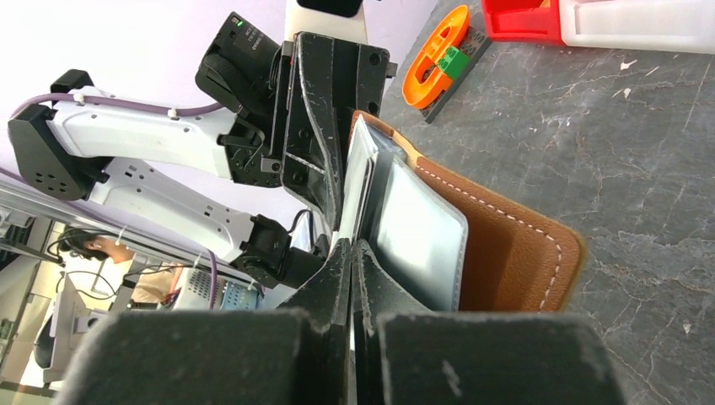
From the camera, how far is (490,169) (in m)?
0.344

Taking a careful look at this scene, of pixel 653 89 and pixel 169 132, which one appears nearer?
pixel 653 89

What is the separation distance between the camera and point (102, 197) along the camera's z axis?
437mm

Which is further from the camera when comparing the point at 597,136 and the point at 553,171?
the point at 553,171

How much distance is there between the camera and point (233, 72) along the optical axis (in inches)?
11.36

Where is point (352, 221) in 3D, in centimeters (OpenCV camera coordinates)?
(-0.2, 0.8, 15.5)

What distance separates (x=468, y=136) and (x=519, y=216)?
33.3cm

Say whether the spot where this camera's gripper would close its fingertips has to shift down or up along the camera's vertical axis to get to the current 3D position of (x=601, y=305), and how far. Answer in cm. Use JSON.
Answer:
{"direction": "down", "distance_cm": 4.2}

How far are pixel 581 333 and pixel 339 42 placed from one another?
22.7cm

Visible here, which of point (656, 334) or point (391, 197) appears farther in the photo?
point (656, 334)

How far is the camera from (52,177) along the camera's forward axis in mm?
403

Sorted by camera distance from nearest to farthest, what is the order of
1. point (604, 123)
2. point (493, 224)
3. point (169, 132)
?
point (493, 224) < point (604, 123) < point (169, 132)

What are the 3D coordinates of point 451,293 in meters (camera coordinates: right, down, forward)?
(0.024, 0.022, 0.091)

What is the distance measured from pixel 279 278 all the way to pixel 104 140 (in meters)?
0.290

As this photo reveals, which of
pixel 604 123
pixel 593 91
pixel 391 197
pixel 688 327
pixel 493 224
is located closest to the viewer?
pixel 493 224

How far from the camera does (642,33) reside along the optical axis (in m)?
0.218

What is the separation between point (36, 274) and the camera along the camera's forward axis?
12.610 feet

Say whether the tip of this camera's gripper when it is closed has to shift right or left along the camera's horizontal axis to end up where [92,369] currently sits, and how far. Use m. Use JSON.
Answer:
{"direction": "left", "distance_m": 0.021}

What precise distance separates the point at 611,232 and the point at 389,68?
17.7 centimetres

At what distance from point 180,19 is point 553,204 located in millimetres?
721

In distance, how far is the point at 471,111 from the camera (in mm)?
415

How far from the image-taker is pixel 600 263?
0.217 m

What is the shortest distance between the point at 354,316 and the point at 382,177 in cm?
6.8

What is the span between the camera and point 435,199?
0.334 feet

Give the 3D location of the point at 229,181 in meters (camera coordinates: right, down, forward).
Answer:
(-0.289, -0.050, 0.836)

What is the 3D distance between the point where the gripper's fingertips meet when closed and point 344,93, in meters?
0.118

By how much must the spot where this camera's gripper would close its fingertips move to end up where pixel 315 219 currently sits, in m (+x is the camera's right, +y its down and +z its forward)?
(-0.083, 0.017, 0.628)
